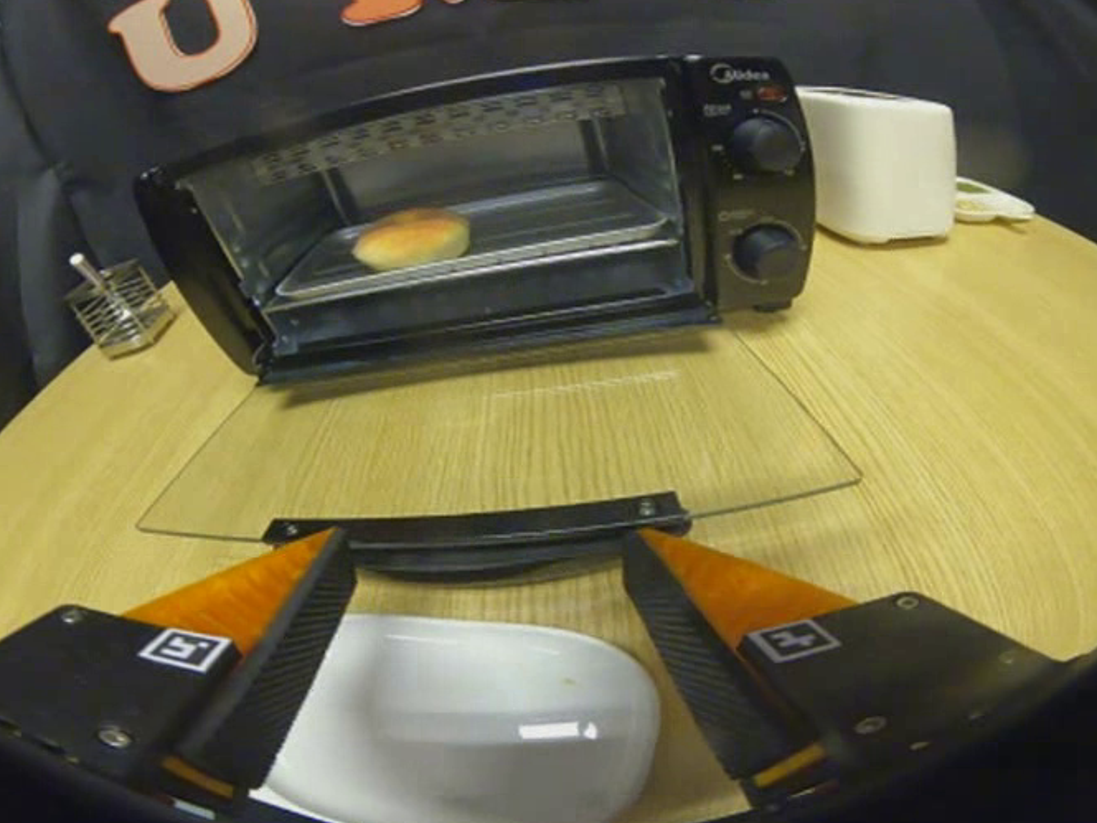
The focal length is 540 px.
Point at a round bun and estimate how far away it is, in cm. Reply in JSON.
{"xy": [411, 236], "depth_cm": 32.9}
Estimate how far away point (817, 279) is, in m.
0.336
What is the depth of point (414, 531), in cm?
18.6
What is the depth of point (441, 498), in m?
0.250
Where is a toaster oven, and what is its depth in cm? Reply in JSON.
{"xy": [487, 211], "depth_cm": 39.8}
